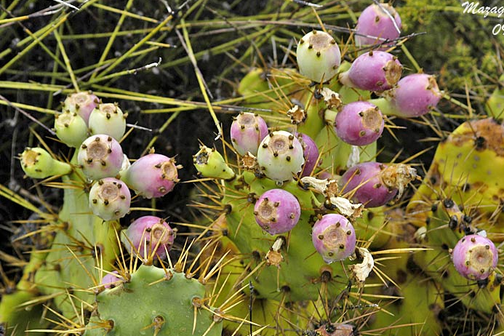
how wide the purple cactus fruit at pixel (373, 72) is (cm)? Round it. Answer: 3 cm.
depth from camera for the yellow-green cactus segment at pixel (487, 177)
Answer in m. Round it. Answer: 0.93 m.
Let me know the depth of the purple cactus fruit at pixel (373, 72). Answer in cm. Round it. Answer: 81 cm.
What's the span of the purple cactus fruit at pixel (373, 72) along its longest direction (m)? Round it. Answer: 0.05 m.
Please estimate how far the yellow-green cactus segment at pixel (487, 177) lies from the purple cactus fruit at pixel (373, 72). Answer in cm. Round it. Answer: 18 cm.
